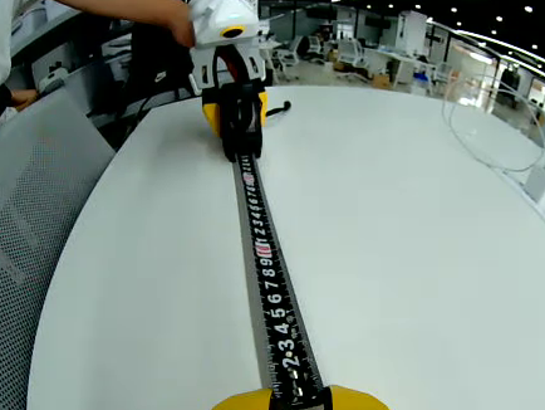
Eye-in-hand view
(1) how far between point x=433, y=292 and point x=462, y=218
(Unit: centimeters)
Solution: Somewhere around 10.8 centimeters.
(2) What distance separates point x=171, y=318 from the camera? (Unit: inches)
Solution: 5.8 inches.
